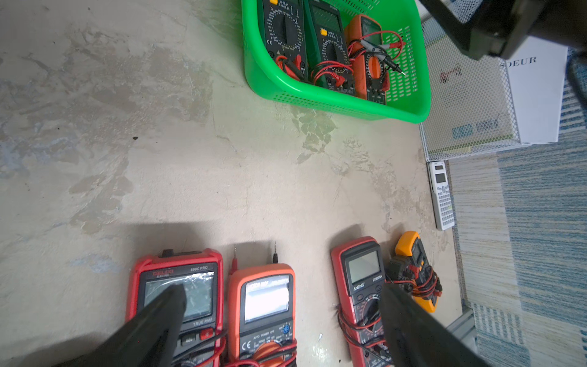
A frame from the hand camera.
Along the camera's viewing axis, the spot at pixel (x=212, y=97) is 27.0 centimeters out.
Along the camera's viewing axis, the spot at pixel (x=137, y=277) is 17.3 centimeters out.
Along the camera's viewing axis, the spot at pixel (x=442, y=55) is 49.4 centimeters out.
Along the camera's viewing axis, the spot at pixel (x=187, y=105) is 25.4 centimeters out.
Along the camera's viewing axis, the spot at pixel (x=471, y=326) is 57.3 centimeters out.
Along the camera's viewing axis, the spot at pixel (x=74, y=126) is 19.8 centimeters out.
